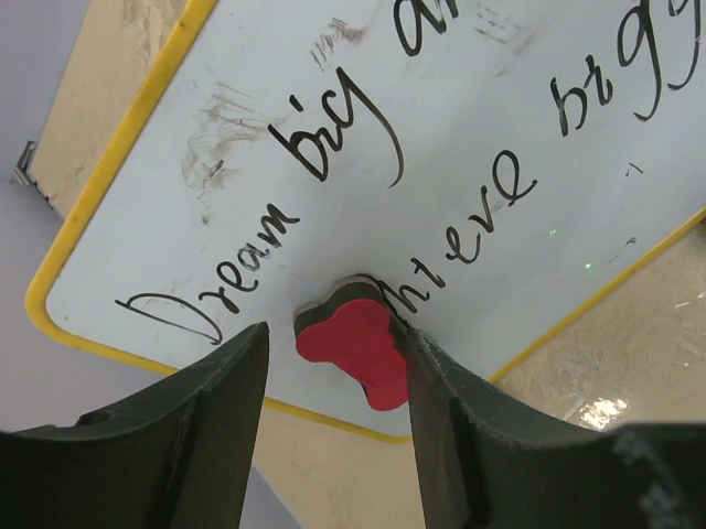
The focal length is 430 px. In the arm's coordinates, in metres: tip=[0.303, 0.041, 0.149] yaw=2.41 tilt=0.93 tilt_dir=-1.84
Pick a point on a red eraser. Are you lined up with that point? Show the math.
Red eraser: at (344, 330)
Spot straight below the gripper: (355, 332)
Offset right in the image ≈ -0.003 m
Offset up in the image ≈ 0.001 m
Image right, in the arm's axes = (cos(yaw), sin(yaw)) = (cos(2.41), sin(2.41)) = (-0.744, 0.668)
Image up, in the arm's axes = (-sin(yaw), cos(yaw)) = (-0.668, -0.744)
Move = offset right × image right + offset up × image up = -0.003 × (-0.744, 0.668) + 0.001 × (-0.668, -0.744) = (0.002, -0.003) m
Target = tip + move = (0.303, 0.041) + (0.002, -0.003) = (0.305, 0.038) m
Length of the move = √(0.002² + (-0.003)²) = 0.004 m
Lined up (within 0.02 m)? 0.004 < 0.02, so yes
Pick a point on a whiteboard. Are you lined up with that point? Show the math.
Whiteboard: at (491, 157)
Spot straight below the gripper: (355, 332)
Offset right in the image ≈ 0.045 m
Offset up in the image ≈ 0.064 m
Image right, in the arm's axes = (cos(yaw), sin(yaw)) = (cos(2.41), sin(2.41)) = (-0.744, 0.668)
Image up, in the arm's axes = (-sin(yaw), cos(yaw)) = (-0.668, -0.744)
Move = offset right × image right + offset up × image up = 0.045 × (-0.744, 0.668) + 0.064 × (-0.668, -0.744) = (-0.076, -0.018) m
Target = tip + move = (0.303, 0.041) + (-0.076, -0.018) = (0.227, 0.023) m
Length of the move = √((-0.076)² + (-0.018)²) = 0.078 m
Lined up (within 0.02 m)? 0.078 ≥ 0.02, so no
